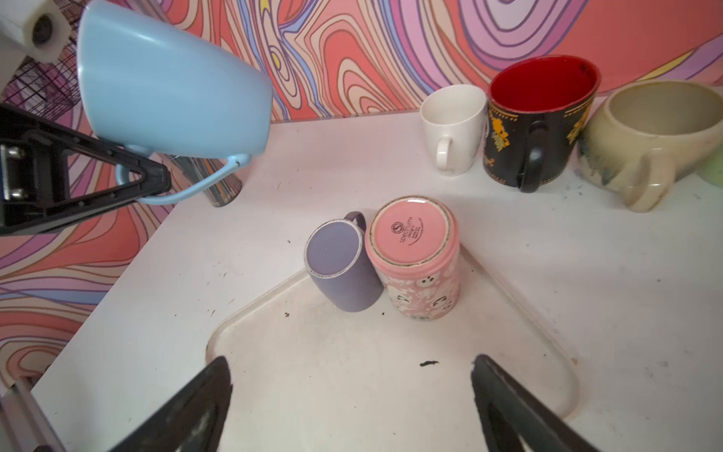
Operator: In a sideways sweep starting at the far right edge of the camera view, does the gripper line up with the handle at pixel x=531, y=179 before or after its current spot?
Robot: before
Operator: To bring the handle within the gripper's grasp, should the gripper travel toward the camera image's right side?
Robot: yes
Operator: If y grows downward from the top of the photo, does the light blue mug at pixel x=171, y=96 have a smaller y than the handle?
Robot: yes
Operator: Suppose the robot spins its wrist half a turn around the camera's viewing axis. Would the light blue mug at pixel x=171, y=96 then appear right or left of the lavender mug at pixel x=340, y=267?
Robot: right
Operator: If a sensor reports each object's distance from the lens in meters, which reading would be higher, the light blue mug at pixel x=171, y=96 or the lavender mug at pixel x=340, y=267?
Robot: the lavender mug
Operator: Which piece, right or left, would the lavender mug at pixel x=340, y=267 land in if the picture were sliced top to bottom at a point between the lavender mug at pixel x=340, y=267 and the light blue mug at pixel x=171, y=96?
Robot: right
